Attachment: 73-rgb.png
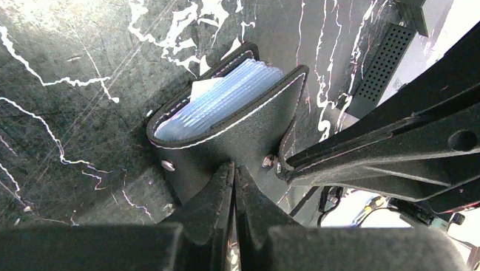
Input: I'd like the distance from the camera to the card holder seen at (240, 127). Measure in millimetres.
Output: about 135 mm
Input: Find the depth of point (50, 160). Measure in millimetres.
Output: about 107 mm
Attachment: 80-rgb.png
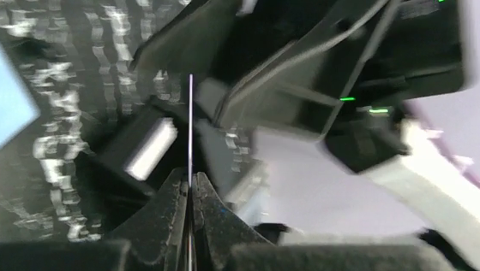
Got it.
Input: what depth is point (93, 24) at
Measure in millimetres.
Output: about 375 mm
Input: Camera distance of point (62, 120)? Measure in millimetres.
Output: about 346 mm
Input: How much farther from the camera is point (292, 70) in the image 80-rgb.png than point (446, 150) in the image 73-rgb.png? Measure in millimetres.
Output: 70 mm
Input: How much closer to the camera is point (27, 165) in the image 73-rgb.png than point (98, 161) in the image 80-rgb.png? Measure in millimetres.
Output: 255 mm
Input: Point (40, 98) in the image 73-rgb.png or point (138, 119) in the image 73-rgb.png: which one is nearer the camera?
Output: point (40, 98) in the image 73-rgb.png
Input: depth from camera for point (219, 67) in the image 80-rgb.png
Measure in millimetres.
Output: about 262 mm
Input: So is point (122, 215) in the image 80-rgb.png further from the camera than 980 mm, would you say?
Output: nope
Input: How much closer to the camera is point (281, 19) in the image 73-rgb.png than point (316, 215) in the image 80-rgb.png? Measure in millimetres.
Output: 723 mm
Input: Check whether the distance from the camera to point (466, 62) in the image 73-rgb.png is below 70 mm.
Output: nope
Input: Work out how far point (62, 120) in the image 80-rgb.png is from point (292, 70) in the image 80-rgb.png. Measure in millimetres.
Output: about 250 mm
